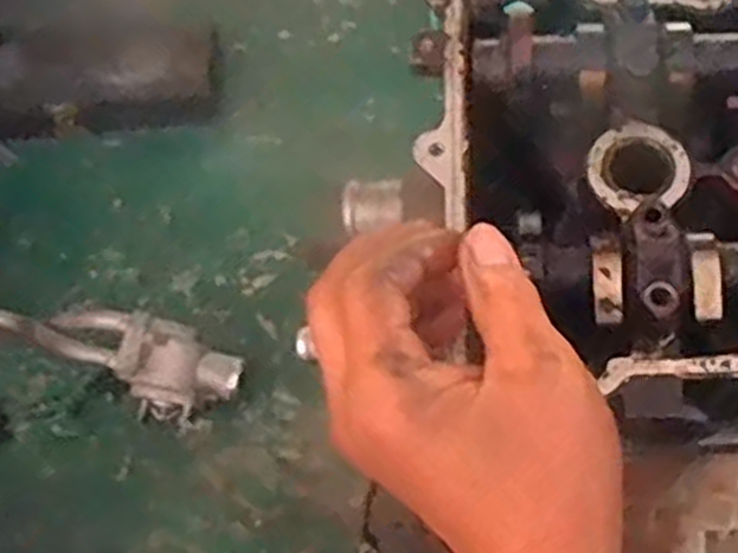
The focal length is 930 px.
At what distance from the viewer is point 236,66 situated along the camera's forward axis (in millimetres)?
1185

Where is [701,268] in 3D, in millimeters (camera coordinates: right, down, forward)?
(119, -3, 316)

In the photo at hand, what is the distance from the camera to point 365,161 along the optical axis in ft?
3.59

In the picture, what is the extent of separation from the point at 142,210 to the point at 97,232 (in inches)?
2.06

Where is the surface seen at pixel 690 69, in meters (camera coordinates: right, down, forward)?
(0.130, -0.084, 0.362)

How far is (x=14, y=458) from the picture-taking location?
910 millimetres

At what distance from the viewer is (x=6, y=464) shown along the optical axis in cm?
90.7

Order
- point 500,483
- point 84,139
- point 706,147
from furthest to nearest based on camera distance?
point 84,139 > point 706,147 > point 500,483

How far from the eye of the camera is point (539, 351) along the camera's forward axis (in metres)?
0.26

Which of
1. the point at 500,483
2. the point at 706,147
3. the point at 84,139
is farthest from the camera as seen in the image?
the point at 84,139

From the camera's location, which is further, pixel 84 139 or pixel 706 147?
pixel 84 139

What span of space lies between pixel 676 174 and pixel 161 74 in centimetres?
91.6

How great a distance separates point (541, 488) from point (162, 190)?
900 millimetres

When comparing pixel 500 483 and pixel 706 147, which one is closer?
pixel 500 483

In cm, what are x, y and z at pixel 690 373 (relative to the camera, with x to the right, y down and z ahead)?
(11.7, 3.5, 32.0)

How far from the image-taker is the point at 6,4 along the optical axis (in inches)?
46.81

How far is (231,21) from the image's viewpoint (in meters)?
1.21

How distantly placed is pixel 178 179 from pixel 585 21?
30.96 inches

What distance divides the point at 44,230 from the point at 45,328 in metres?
0.17

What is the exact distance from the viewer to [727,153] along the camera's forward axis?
357 mm

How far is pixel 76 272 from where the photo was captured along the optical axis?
102.9cm

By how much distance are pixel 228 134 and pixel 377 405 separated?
2.986 ft
